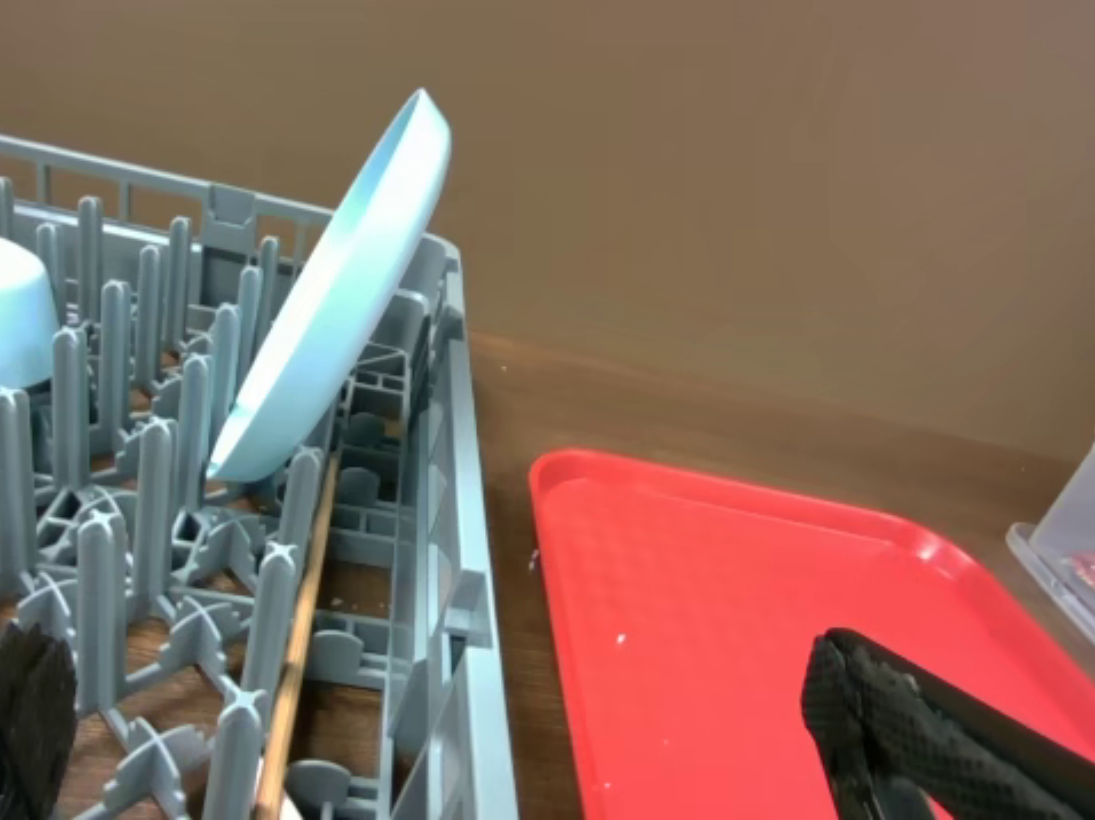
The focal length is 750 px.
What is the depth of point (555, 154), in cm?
55.9
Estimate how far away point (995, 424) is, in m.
0.674
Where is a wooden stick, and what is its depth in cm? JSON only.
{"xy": [285, 706], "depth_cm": 22.9}
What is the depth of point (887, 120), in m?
0.545
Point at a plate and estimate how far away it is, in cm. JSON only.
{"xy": [326, 324], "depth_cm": 23.6}
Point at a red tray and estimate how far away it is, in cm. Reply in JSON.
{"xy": [706, 569], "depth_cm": 41.0}
